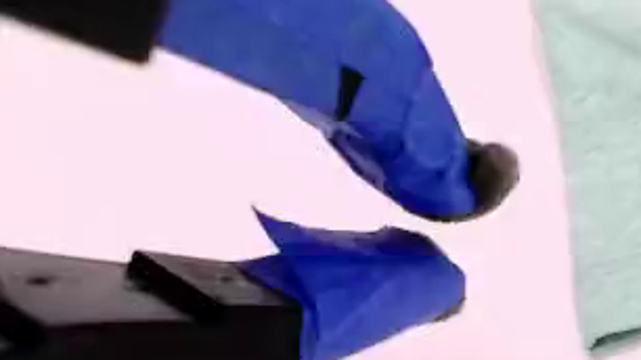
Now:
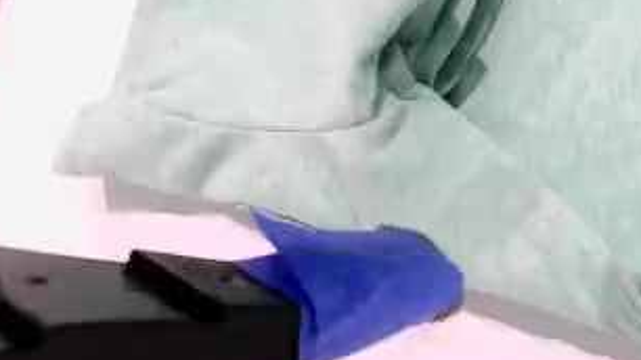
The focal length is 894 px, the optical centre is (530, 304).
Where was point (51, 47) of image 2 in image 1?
out of view
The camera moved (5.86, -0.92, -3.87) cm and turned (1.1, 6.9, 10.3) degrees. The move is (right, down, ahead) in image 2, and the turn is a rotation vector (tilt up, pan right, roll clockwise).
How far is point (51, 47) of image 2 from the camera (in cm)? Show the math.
Same point in image 1: out of view, so can't triangulate
Depth by eye ≈ 28.6 cm
